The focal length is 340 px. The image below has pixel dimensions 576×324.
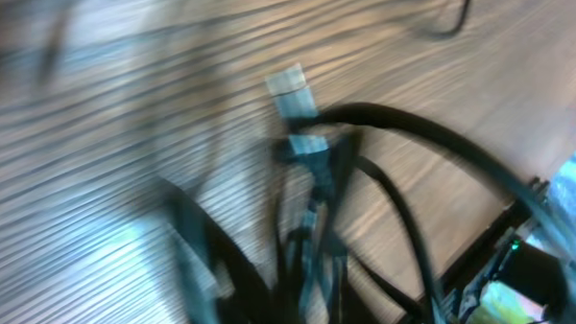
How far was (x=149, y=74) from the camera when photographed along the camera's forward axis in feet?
0.396

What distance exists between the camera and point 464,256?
417 millimetres

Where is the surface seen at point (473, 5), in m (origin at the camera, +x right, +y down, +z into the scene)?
(0.127, -0.107, 0.225)

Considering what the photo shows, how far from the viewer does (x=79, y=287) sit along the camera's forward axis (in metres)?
0.136

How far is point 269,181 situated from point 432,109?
0.143 metres

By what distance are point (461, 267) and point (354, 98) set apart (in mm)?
323

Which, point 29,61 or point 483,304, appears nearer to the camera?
point 29,61

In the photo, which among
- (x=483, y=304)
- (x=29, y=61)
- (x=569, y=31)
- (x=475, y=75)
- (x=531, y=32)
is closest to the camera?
(x=29, y=61)

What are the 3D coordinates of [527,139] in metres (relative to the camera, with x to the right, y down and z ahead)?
(0.297, -0.028, 0.406)

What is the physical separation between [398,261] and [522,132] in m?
0.228

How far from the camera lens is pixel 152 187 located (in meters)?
0.138

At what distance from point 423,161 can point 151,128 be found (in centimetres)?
21.0

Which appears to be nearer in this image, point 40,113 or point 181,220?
point 40,113

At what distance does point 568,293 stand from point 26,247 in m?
0.471

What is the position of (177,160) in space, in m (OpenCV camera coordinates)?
(-0.045, -0.001, 0.140)

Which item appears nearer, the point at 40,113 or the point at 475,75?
the point at 40,113

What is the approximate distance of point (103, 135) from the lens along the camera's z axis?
0.393 feet

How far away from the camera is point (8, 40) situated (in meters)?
0.096

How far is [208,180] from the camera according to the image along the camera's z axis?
0.500 feet

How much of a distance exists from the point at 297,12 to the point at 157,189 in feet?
0.314

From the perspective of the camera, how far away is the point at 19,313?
0.413 feet

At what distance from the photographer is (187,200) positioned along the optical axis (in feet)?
0.492

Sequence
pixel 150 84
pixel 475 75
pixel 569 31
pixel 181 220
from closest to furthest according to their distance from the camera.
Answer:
pixel 150 84 < pixel 181 220 < pixel 475 75 < pixel 569 31
